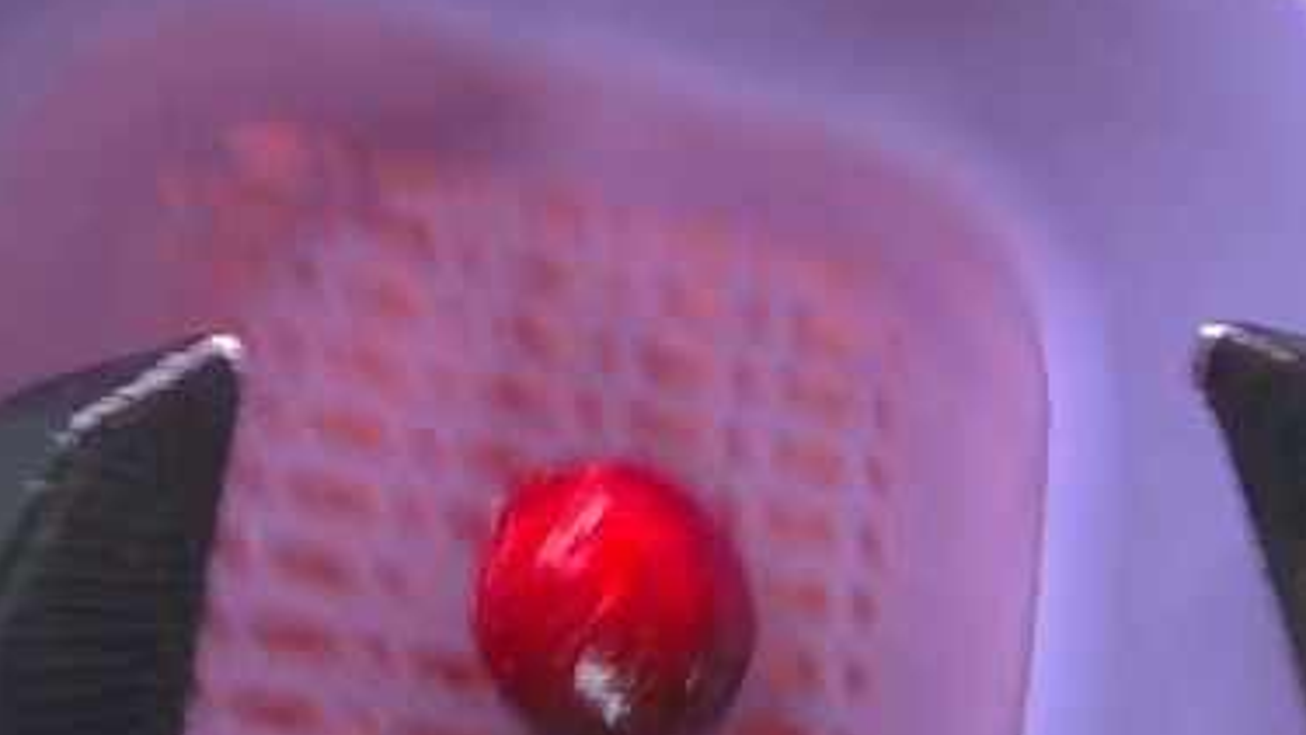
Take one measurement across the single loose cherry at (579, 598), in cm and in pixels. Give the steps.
Real size ~ 3.2 cm
Opposite edges: (474, 572), (754, 642)
Apparent size = sqrt((754 - 474)**2 + (642 - 572)**2) = 289 px
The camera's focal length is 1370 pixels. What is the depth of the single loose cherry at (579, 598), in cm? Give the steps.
Distance from the camera = focal length * real size / apparent size = 1370 * 3.2 / 289 = 15.2 cm
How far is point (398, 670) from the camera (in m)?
0.145
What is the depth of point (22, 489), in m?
0.069
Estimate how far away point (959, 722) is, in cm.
15.7
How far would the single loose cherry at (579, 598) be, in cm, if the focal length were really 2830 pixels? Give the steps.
Distance from the camera = focal length * real size / apparent size = 2830 * 3.2 / 289 = 31.3 cm
